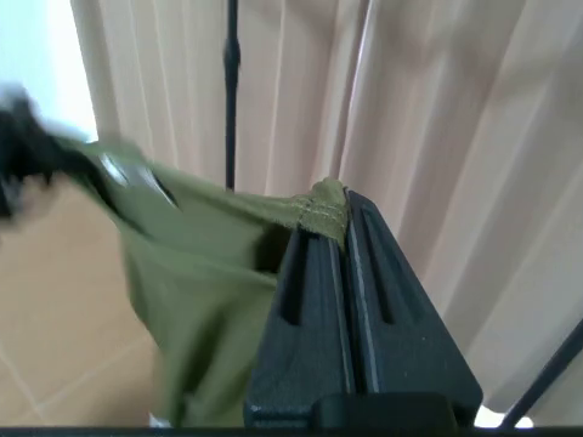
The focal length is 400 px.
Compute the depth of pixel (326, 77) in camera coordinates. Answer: I'd say 0.891 m.
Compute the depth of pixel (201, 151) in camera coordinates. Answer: I'd say 1.281 m.
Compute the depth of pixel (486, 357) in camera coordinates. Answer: I'd say 1.026 m.
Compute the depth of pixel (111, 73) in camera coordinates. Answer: I'd say 1.334 m.
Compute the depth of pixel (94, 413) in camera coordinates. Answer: I'd say 0.951 m.
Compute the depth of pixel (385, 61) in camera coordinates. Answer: I'd say 0.788 m.
